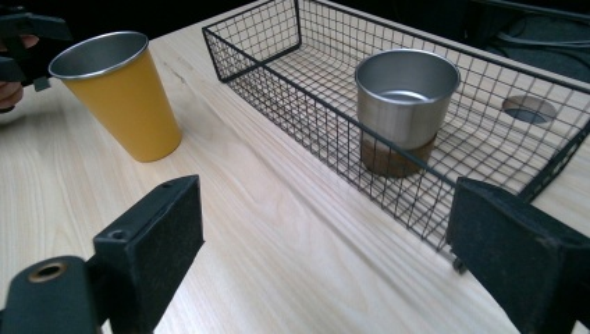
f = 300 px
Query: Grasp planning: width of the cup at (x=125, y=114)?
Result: Close to 2.9 inches.
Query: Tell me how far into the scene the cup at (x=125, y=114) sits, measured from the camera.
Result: It's 10.9 inches away.
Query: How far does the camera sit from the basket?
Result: That's 18.6 inches.
